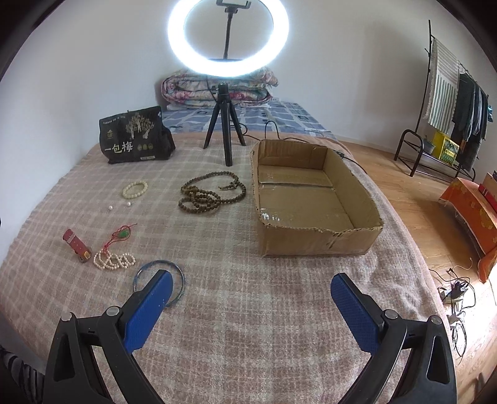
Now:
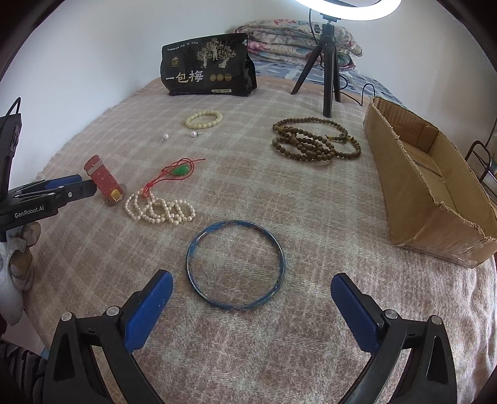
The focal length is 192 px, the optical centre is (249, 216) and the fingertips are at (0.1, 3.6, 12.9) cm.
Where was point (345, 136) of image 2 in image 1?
[234, 183]
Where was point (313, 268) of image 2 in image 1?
[201, 280]
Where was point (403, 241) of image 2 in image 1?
[264, 253]
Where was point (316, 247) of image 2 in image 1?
[202, 268]
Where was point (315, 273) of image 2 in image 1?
[202, 282]
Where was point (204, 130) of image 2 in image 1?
[136, 199]
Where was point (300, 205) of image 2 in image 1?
[194, 244]
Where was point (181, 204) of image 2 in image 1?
[126, 256]
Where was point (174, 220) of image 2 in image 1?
[124, 266]
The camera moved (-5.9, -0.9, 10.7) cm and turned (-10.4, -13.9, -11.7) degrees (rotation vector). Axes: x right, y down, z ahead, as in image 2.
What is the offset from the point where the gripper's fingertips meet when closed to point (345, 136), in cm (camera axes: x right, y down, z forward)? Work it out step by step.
Match in image 1: (234, 183)
Lens distortion: too large to triangulate
Depth: about 22.7 cm
Right of the camera: about 13.4 cm
Down from the camera: about -11.1 cm
From the fingertips = (right, down, depth) - fingertips = (13.4, -11.1, 22.7) - (0.1, 3.6, 12.9) = (13.3, -14.7, 9.8) cm
Is that point where the fingertips would close? no
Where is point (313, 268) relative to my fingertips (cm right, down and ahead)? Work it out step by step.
Match in image 1: (201, 280)
Lens distortion: too large to triangulate
Depth: about 12.7 cm
Right of the camera: about 4.5 cm
Down from the camera: about 3.7 cm
From the fingertips = (right, down, depth) - fingertips = (4.5, 3.7, 12.7) - (0.1, 3.6, 12.9) = (4.4, 0.1, -0.2) cm
Is that point where the fingertips would close? maybe
